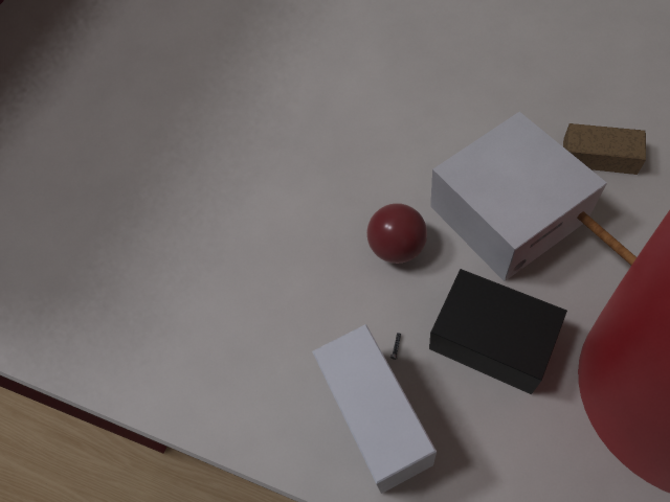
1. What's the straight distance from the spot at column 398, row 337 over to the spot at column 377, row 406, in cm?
7.3
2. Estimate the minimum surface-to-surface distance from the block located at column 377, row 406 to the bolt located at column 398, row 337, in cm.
0.8
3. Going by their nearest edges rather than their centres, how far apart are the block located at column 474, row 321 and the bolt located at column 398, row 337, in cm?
1.8
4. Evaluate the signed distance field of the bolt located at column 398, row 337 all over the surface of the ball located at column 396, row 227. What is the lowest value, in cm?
4.5
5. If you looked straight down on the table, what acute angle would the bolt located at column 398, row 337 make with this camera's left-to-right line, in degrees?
75
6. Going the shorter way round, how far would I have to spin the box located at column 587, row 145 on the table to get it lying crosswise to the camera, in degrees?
13
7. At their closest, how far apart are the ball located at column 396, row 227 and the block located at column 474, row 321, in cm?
3.0
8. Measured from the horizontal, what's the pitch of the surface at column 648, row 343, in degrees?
89
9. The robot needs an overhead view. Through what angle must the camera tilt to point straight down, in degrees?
29
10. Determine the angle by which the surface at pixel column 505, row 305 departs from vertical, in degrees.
90
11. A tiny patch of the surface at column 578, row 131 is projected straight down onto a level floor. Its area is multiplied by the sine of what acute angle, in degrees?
90
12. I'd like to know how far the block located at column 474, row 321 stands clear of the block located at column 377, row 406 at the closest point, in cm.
3.3
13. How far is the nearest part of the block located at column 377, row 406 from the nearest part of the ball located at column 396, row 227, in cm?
5.7
